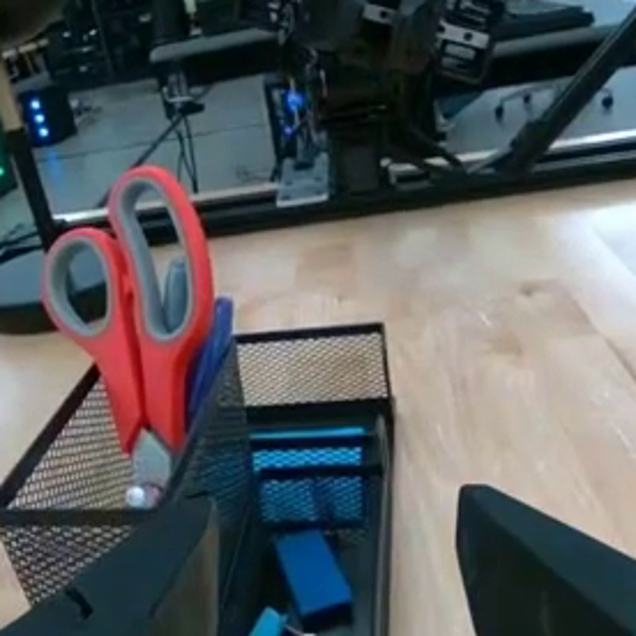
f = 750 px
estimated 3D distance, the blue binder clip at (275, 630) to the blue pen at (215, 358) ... 10.5cm
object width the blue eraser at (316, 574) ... 2.2cm
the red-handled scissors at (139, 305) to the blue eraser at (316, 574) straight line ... 13.0cm
